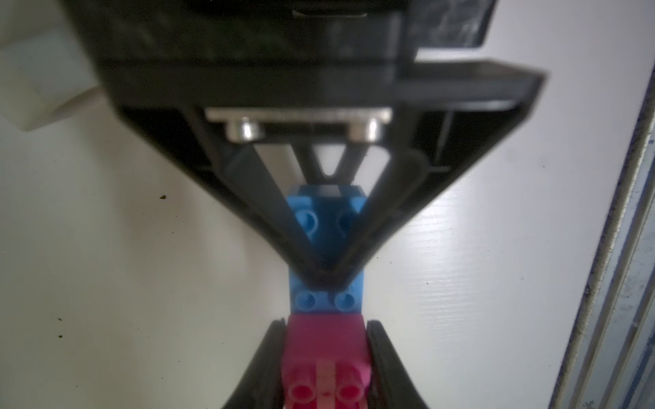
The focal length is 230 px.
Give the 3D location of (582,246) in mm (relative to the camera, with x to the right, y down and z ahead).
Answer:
(194, 31, 173)

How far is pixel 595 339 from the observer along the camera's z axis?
19.9 centimetres

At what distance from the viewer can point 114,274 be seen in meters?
0.175

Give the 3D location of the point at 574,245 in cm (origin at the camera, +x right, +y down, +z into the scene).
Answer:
(18.8, 3.0, 17.3)

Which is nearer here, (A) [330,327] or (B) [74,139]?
(A) [330,327]

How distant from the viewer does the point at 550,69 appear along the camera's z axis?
0.136 meters

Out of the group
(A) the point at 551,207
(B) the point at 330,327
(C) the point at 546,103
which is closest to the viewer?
(B) the point at 330,327

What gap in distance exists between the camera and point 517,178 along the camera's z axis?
15.6 cm

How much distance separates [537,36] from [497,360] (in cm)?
23.8

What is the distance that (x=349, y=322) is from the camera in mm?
85

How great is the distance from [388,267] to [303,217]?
117 mm

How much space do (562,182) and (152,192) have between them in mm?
282

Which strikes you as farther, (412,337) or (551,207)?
(412,337)

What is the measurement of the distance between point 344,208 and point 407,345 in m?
0.176

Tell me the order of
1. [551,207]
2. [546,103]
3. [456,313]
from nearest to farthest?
[546,103]
[551,207]
[456,313]

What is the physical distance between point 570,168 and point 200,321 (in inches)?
11.61

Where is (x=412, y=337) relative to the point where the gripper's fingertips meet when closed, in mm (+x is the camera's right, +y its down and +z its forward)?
(74, 58, 101)

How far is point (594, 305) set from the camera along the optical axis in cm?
18.9

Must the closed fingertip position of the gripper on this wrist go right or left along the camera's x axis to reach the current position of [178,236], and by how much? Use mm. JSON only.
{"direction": "left", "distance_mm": 107}

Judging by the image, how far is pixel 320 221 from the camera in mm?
81

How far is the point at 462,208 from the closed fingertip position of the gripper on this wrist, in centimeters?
12.6

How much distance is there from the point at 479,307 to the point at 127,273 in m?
0.281

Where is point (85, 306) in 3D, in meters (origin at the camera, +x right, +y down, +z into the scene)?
(-0.194, 0.078, 0.183)

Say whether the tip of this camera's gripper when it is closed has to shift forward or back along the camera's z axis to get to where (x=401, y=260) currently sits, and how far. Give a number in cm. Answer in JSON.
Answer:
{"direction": "forward", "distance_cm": 7.8}

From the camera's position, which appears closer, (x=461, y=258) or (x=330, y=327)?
(x=330, y=327)

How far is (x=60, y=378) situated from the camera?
208 mm

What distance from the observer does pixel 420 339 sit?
0.197 meters
